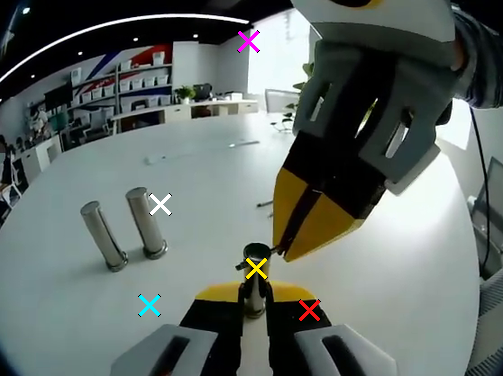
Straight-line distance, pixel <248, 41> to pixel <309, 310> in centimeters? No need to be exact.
501
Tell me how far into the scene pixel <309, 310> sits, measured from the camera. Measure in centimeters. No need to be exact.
7
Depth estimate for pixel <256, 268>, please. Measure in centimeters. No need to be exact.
9
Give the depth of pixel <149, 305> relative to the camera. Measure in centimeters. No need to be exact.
11
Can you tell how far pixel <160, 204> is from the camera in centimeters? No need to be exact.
23
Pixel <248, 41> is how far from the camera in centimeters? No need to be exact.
358
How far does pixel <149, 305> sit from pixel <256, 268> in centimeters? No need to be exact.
10
